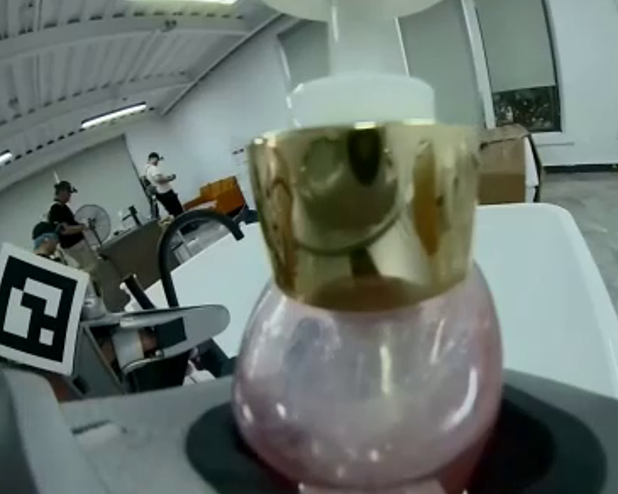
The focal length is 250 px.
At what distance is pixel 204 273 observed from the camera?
3.836ft

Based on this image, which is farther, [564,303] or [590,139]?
[590,139]

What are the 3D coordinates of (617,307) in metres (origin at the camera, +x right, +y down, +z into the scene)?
(1.235, 0.286, 0.548)

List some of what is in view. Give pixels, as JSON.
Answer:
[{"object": "pink pump bottle", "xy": [369, 379]}]

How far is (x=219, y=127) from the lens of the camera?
4818mm

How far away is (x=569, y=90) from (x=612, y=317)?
9.561 feet

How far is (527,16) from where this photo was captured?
1366 millimetres

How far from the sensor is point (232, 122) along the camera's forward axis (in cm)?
453.2

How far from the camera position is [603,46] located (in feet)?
3.037

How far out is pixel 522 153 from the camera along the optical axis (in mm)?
1048

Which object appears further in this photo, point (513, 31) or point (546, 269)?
point (513, 31)

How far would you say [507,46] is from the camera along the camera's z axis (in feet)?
5.470

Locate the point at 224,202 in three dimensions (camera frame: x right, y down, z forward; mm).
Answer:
(-1602, -818, 4924)

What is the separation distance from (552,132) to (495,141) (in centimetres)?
161.4

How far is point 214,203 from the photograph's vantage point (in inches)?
193.07

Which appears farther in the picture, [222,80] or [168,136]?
[168,136]

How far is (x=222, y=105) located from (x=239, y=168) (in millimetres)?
1273

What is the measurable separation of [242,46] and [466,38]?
3.385 metres
